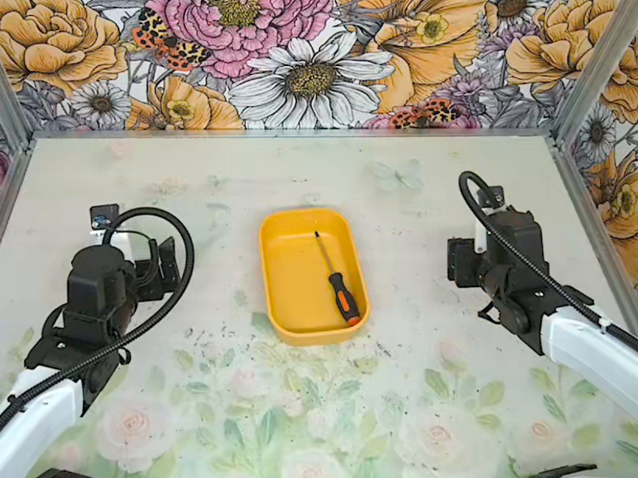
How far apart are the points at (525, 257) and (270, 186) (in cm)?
60.8
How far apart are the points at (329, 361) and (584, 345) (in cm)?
42.3
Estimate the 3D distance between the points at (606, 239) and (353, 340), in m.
0.584
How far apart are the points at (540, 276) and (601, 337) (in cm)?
8.0
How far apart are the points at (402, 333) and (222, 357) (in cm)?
30.0
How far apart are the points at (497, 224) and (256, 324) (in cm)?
43.8
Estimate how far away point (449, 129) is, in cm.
128.8
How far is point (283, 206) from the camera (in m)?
1.116
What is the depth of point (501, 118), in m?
1.265
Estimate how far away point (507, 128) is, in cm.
128.4
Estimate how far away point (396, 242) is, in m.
1.071
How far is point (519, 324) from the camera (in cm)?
64.6
